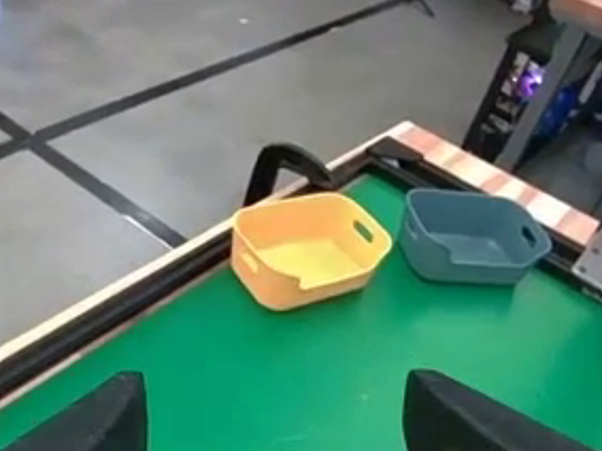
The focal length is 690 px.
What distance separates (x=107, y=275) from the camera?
6.538ft

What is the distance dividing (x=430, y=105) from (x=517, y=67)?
52.3cm

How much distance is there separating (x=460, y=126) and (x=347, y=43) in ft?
2.904

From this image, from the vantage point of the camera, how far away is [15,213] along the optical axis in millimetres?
2106

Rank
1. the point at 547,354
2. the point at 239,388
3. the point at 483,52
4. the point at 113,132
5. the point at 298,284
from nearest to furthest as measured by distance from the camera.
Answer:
the point at 239,388 → the point at 298,284 → the point at 547,354 → the point at 113,132 → the point at 483,52

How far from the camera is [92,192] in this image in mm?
2293

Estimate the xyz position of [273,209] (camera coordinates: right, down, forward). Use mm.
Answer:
(-31, -16, 739)

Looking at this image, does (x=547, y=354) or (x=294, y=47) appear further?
(x=294, y=47)

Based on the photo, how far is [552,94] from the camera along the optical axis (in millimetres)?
2502

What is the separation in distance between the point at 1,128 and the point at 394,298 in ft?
6.940

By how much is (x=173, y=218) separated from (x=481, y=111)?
1566 millimetres

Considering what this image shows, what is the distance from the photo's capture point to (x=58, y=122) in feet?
8.490

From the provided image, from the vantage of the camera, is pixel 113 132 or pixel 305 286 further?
pixel 113 132

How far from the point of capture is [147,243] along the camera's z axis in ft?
7.087

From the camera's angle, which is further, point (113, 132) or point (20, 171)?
point (113, 132)

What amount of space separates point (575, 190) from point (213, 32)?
1.886 meters

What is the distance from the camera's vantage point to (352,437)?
0.594m

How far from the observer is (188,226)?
229.0 centimetres

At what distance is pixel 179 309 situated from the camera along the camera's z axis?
2.156 ft

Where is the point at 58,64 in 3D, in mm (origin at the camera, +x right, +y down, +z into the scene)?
(-1048, -694, 2938)

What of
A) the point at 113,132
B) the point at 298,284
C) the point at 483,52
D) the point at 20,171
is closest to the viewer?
the point at 298,284

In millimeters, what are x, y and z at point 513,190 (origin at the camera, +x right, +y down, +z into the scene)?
(305, -48, 1057)

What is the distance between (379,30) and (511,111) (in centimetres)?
135.5
